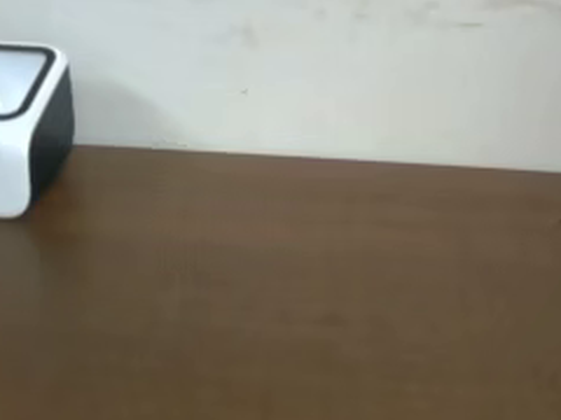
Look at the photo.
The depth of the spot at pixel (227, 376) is 38 cm.
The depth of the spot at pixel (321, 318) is 43 cm.
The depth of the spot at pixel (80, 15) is 61 cm.
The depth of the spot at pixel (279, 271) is 47 cm.
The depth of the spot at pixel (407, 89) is 61 cm.
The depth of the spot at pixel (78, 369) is 38 cm.
